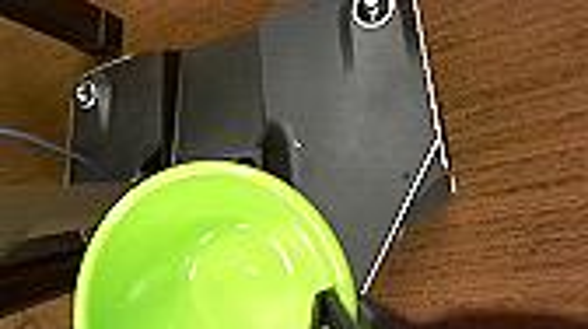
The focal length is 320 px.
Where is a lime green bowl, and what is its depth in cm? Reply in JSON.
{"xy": [215, 253], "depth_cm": 16.7}
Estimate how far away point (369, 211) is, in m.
0.396
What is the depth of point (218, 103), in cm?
54.8
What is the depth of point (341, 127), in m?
0.428
